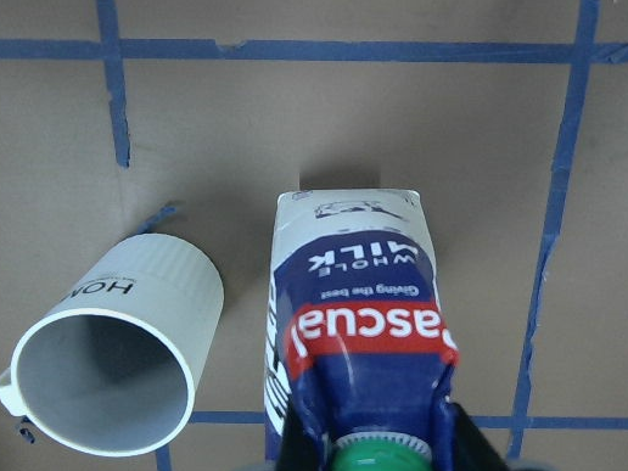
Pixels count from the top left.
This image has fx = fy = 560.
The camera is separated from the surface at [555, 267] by 13.2 inches.
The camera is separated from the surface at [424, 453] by 5.5 inches.
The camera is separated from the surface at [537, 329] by 13.8 inches.
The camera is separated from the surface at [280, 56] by 11.6 inches.
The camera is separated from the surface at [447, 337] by 5.8 inches.
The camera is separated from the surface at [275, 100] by 12.0 inches.
